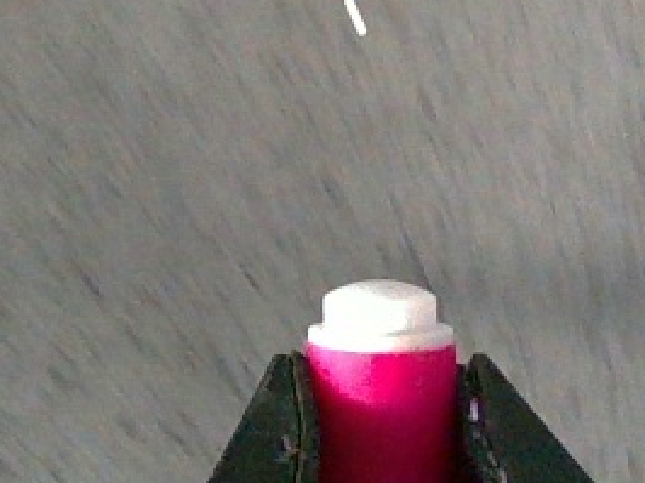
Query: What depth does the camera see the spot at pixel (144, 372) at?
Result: 222 mm, roughly.
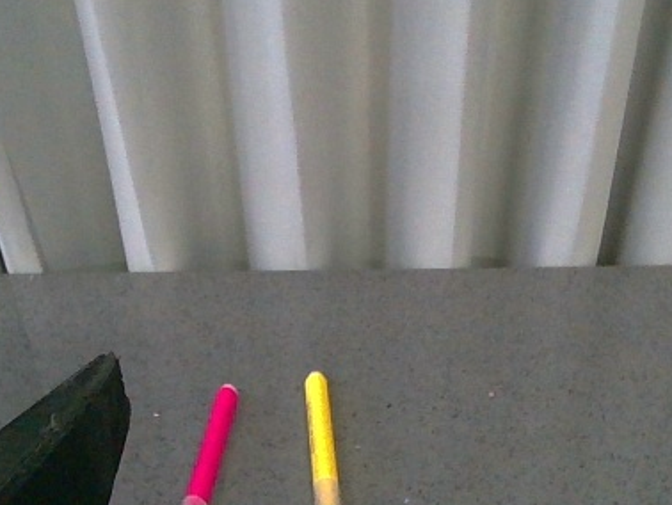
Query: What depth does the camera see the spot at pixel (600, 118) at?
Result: 579 mm, roughly.
